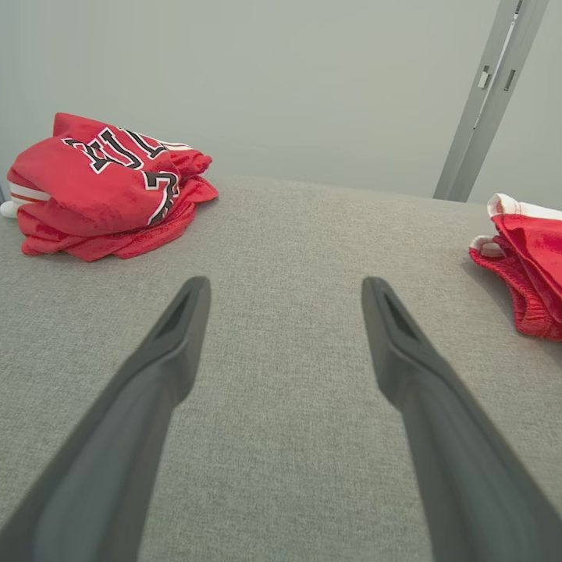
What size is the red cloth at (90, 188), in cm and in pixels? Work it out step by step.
Physical size ≈ 17.2 cm
Edges: (9, 180), (209, 200)
Apparent size = √((209 - 9)² + (200 - 180)²) = 201 px
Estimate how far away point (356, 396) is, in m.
0.226
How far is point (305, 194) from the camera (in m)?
0.452
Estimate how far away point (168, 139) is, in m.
0.776
